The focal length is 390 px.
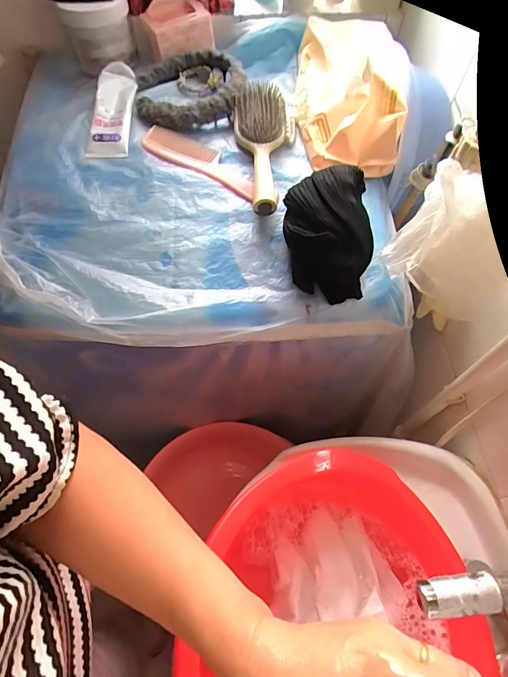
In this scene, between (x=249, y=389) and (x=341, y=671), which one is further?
(x=249, y=389)

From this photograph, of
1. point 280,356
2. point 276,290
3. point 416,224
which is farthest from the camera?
point 280,356

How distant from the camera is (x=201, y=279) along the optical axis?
48.6 centimetres

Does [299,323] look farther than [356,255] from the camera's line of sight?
Yes

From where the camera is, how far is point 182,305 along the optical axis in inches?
18.29

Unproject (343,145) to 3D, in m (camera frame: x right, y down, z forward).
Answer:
(0.119, -0.256, 0.524)

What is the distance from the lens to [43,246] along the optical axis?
1.609ft

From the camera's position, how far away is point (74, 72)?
0.618m

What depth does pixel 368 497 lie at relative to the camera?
50.6 cm

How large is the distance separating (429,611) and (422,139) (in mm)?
541

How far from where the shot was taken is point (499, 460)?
1.694 ft

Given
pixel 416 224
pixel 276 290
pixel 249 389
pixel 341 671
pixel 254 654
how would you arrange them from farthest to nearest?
pixel 249 389 → pixel 276 290 → pixel 416 224 → pixel 254 654 → pixel 341 671

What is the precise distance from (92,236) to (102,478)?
13.09 inches

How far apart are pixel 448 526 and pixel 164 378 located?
0.445m

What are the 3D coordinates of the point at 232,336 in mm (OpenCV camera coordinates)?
(-26, -3, 477)

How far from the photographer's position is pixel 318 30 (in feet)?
1.969

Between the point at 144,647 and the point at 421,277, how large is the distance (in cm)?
113.0

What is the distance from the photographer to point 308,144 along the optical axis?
545 millimetres

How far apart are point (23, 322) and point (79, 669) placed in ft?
1.183

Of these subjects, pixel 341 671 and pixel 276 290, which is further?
pixel 276 290

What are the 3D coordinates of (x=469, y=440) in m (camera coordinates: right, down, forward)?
(0.301, 0.143, 0.550)

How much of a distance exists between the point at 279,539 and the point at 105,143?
0.579 m

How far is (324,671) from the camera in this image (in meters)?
0.207
